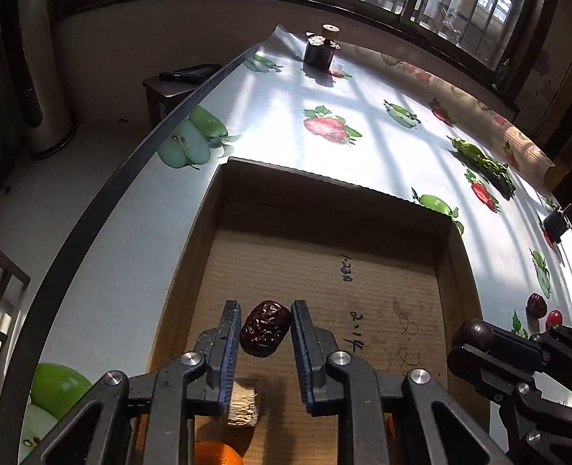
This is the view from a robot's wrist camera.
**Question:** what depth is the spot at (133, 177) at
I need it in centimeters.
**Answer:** The spot at (133, 177) sits about 16.5 cm away.

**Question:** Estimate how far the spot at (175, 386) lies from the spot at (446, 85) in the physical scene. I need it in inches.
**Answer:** About 27.7 in apart.

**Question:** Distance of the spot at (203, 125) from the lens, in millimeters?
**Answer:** It's 230 mm away.

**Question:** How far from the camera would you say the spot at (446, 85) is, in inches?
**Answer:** It's 18.3 in away.

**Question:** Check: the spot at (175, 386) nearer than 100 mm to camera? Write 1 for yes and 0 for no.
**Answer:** 1

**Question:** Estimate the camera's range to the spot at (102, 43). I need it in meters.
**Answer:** Around 0.884 m.

